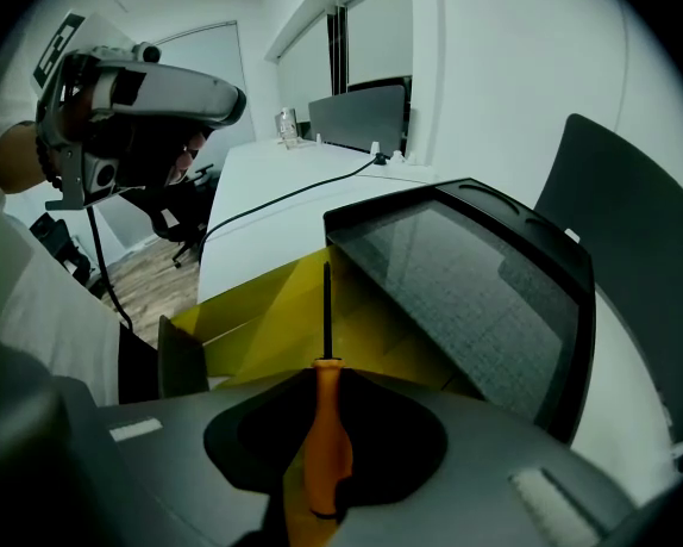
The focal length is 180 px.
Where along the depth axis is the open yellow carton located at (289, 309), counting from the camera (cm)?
~16.3cm.
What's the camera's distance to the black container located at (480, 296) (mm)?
~102mm.
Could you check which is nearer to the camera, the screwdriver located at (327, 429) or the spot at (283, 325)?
The screwdriver located at (327, 429).
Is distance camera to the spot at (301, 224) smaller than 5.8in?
No.
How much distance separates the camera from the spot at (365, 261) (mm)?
~126mm.
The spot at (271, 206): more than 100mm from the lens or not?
Yes.
